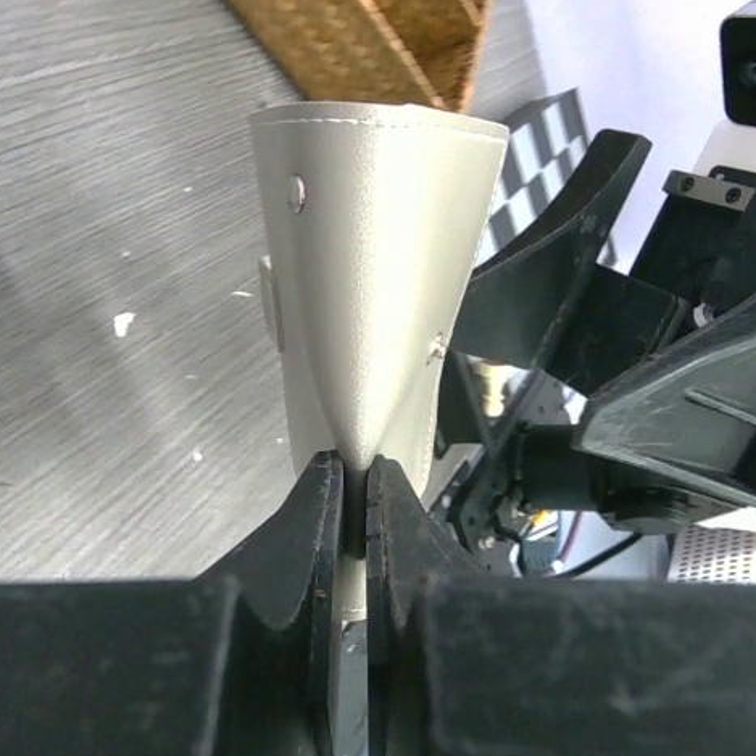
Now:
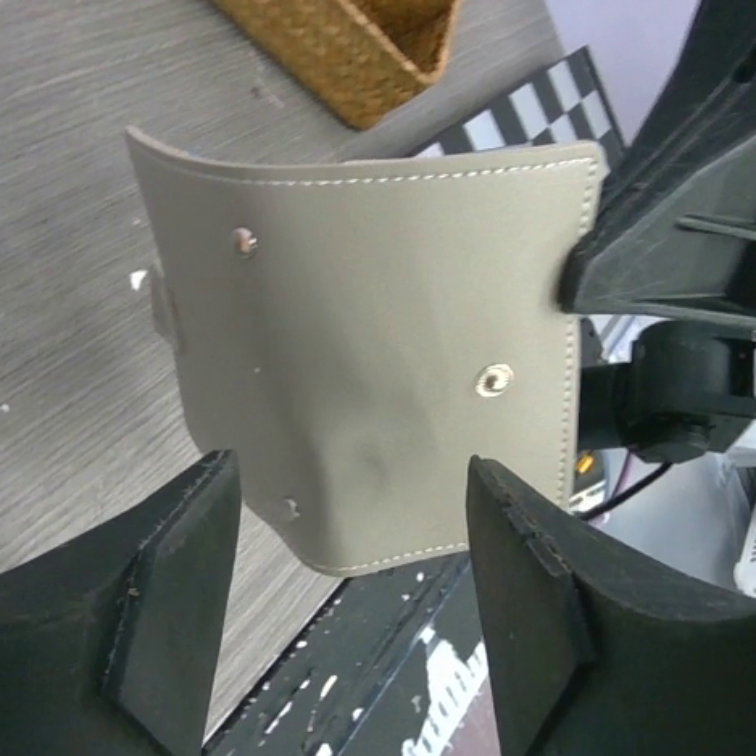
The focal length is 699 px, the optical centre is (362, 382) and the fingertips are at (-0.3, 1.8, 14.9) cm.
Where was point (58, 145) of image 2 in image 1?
[40, 155]
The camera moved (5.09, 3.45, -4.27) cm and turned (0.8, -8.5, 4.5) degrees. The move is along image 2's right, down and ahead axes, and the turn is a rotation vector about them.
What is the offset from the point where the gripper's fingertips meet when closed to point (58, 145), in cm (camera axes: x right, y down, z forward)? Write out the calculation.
Same point in image 1: (40, 155)
Lens distortion: small
Corrected for the turn = (40, 155) rotated by (-0.8, 8.5, -4.5) degrees = (144, 198)
Disparity in x = 144 − 58 = 86 px
Pixels from centre = 144 − 362 = -218 px
Depth = (focal length × move right − pixels from centre × move ahead) / disparity = (699 × 5.09 − (-218) × (-4.27)) / 86 = (3557.91 − 930.86) / 86 = 2627.05 / 86 = 30.5 cm
Right of the camera ≈ -13.4 cm
Down from the camera ≈ -10.5 cm
Offset = (right, down, depth) − fingertips = (-13.4, -10.5, 30.5) − (-0.3, 1.8, 14.9) = (-13.1, -12.3, 15.6) cm
Between the fingers? no
